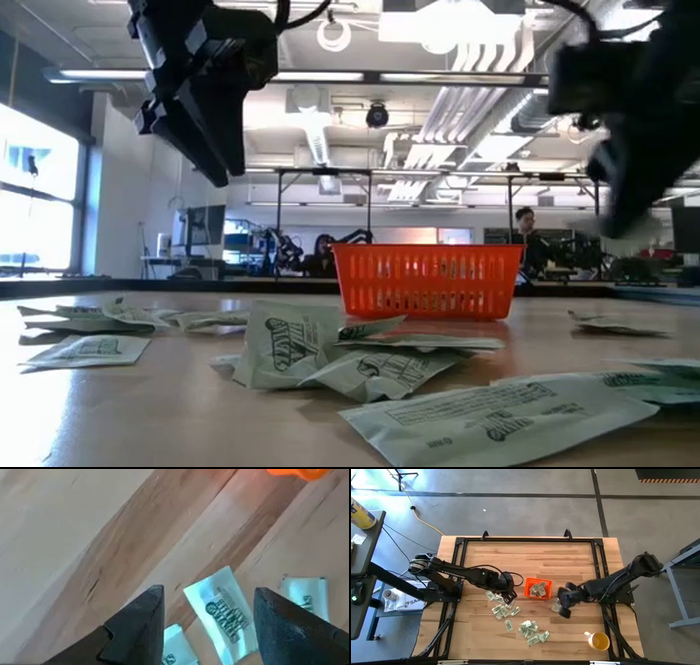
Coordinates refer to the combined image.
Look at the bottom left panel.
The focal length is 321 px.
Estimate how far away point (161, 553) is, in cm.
21.9
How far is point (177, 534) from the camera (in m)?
0.22
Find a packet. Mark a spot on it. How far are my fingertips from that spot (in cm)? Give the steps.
Where the fingertips would meet: pixel (214, 605), depth: about 11.0 cm
Packet: pixel (222, 614), depth: about 21.9 cm
Forward = object depth - fingertip depth = 21.9 - 11.0 = 10.9 cm
Right of the fingertips: about 1.6 cm
Down from the fingertips: about 2.5 cm
Distance = sqrt(forward^2 + right^2 + down^2) = sqrt(10.9^2 + 1.6^2 + 2.5^2) = 11.3 cm
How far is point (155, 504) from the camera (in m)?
0.22
